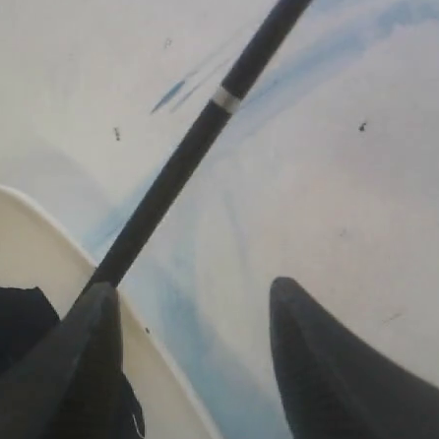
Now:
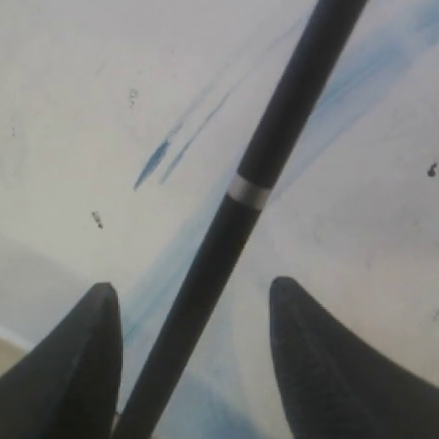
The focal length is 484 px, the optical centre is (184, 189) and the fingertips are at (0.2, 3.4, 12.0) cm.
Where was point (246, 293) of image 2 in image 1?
[212, 202]
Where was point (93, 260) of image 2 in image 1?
[105, 164]
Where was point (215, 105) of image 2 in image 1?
[224, 59]
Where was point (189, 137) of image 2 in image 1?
[200, 80]
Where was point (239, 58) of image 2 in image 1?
[249, 27]
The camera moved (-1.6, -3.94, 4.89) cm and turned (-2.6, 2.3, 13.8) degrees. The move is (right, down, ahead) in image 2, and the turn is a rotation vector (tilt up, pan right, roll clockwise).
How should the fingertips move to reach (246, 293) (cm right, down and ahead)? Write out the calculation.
Same point in image 1: (212, 202)
Lens distortion: small
Without the rotation = (212, 202) rotated by (2.6, -2.3, -13.8) degrees = (192, 176)
Parallax in y = 176 - 293 = -117 px
Pixels from centre = 176 - 189 = -13 px
Depth = (focal length × move down - pixels from centre × move ahead) / parallax = (484 × (-3.94) - (-13) × 4.89) / (-117) = (-1906.96 - (-63.57)) / (-117) = -1843.39 / (-117) = 15.8 cm
Right of the camera = (x - centre x) × depth / focal length = (246 - 184) × 15.8 / 484 = 2.0 cm
Down from the camera = (y - centre y) × depth / focal length = (293 - 189) × 15.8 / 484 = 3.4 cm
From the fingertips = (right, down, depth) - fingertips = (2.0, 3.4, 15.8) - (0.2, 3.4, 12.0) = (1.8, 0.0, 3.8) cm
Between the fingers? no
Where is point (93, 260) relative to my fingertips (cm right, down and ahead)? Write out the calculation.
Same point in image 1: (105, 164)
Lens distortion: small
Without the rotation = (105, 164) rotated by (2.6, -2.3, -13.8) degrees = (78, 164)
Parallax in y = 164 - 260 = -96 px
Pixels from centre = 164 - 189 = -25 px
Depth = (focal length × move down - pixels from centre × move ahead) / parallax = (484 × (-3.94) - (-25) × 4.89) / (-96) = (-1906.96 - (-122.25)) / (-96) = -1784.71 / (-96) = 18.6 cm
Right of the camera = (x - centre x) × depth / focal length = (93 - 184) × 18.6 / 484 = -3.5 cm
Down from the camera = (y - centre y) × depth / focal length = (260 - 189) × 18.6 / 484 = 2.7 cm
From the fingertips = (right, down, depth) - fingertips = (-3.5, 2.7, 18.6) - (0.2, 3.4, 12.0) = (-3.7, -0.7, 6.6) cm
Between the fingers? no
